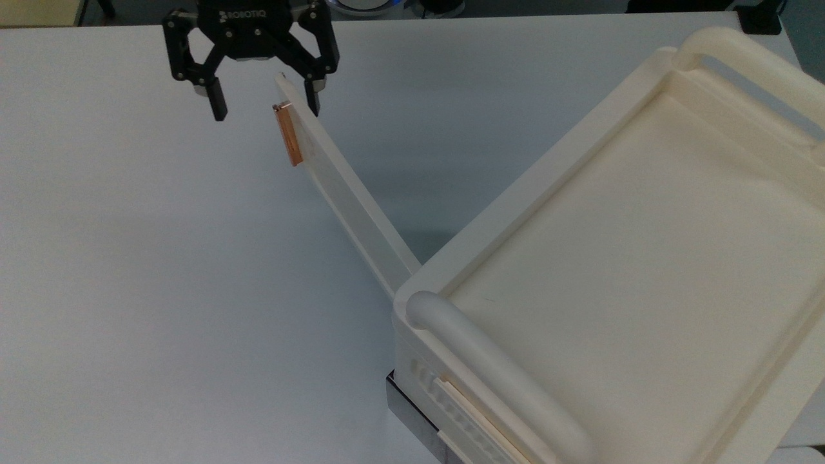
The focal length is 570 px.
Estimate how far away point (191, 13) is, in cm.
50.9
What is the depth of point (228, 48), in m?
0.52
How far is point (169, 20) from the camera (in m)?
0.50
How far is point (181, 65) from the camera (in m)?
0.53
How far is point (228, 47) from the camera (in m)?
0.52
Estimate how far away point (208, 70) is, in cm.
52.9
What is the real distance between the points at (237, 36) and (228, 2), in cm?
4.6
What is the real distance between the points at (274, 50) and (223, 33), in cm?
4.4
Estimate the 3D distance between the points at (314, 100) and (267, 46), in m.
0.07
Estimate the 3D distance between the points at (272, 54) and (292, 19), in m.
0.04
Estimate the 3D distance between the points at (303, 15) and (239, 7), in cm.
5.8
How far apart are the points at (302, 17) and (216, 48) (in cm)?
8.2
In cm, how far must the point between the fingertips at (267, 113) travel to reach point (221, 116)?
4.5
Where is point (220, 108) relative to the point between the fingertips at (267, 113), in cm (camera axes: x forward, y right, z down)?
-0.8, -4.4, -0.3
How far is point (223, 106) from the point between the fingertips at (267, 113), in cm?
4.5
